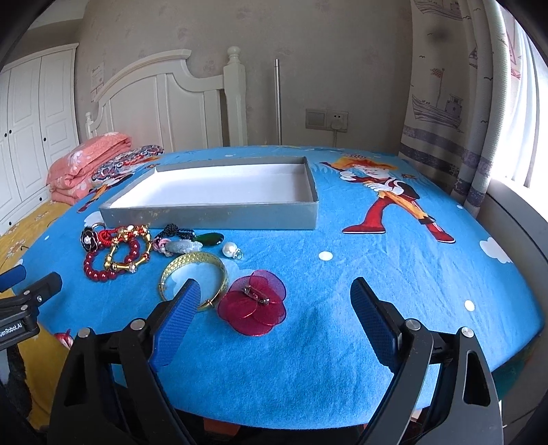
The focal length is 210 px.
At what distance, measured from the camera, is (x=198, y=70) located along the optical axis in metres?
0.770

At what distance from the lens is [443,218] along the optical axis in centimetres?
23.1

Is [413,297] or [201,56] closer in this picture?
[413,297]

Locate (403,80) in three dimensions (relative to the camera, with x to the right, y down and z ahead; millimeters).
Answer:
(503, -572, 566)

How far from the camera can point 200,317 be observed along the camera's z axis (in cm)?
13.3

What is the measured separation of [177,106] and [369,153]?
0.916m

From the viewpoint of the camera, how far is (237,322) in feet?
0.368

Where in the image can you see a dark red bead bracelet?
(99, 272)

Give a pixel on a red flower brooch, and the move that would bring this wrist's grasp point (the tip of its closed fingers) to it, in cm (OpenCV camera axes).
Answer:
(253,301), offset (-1.4, 0.9, -0.8)

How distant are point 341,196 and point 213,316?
0.751 feet

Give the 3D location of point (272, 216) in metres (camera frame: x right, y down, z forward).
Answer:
(-0.003, -0.010, 0.208)

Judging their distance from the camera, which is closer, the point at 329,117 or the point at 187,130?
the point at 329,117

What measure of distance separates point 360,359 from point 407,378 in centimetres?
7.1

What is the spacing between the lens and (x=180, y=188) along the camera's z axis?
0.320 meters

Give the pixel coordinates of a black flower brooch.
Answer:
(88, 239)

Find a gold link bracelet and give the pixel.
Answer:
(128,265)

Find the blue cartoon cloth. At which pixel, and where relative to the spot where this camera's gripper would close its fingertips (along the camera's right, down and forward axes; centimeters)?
(394, 274), offset (10.1, 0.5, 2.9)

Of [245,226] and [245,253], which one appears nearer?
[245,253]

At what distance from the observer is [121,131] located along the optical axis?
3.391 ft

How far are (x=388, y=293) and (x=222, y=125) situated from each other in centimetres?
95.0

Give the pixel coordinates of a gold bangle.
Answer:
(192, 265)

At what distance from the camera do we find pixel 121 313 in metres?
0.127

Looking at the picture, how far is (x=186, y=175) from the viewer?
35.3 centimetres
